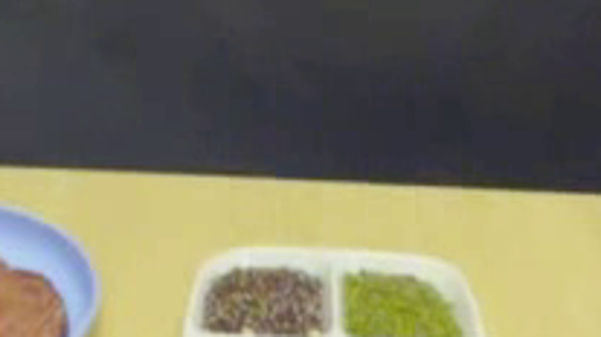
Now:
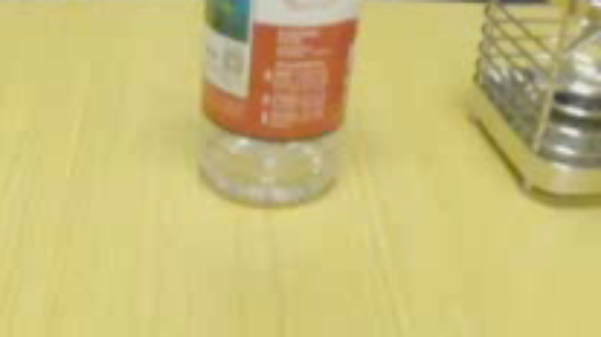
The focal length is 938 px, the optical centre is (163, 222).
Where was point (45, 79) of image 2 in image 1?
[499, 289]
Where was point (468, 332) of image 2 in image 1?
out of view
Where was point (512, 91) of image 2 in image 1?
out of view
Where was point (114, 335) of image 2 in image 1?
out of view
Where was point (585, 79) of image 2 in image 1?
out of view
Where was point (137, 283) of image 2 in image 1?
out of view
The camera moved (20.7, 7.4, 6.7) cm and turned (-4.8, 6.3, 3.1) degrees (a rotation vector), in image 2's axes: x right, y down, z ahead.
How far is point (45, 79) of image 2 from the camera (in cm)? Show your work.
In image 1: (499, 289)
Lens distortion: too large to triangulate
Depth ≈ 50.0 cm
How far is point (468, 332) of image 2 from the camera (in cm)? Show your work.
In image 1: out of view, so can't triangulate
Depth ≈ 32.5 cm
